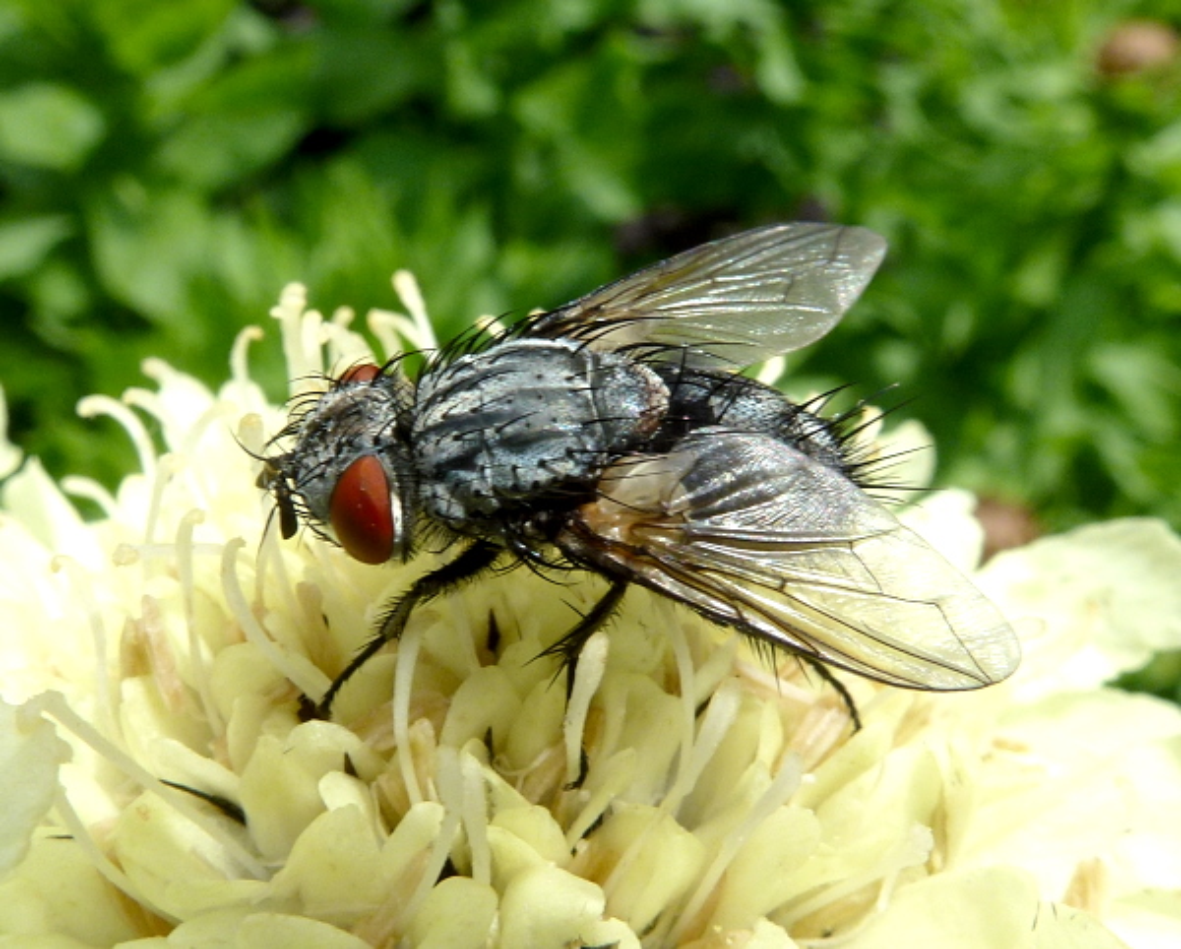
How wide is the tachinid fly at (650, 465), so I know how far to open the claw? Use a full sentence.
For the tachinid fly at (650, 465), the width is 7 millimeters.
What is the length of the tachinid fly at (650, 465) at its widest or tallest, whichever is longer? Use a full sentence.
The object referred to as the tachinid fly at (650, 465) is roughly 12 millimeters long.
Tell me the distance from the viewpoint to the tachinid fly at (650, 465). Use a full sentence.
From the look of it, the tachinid fly at (650, 465) is 35 millimeters from the camera.
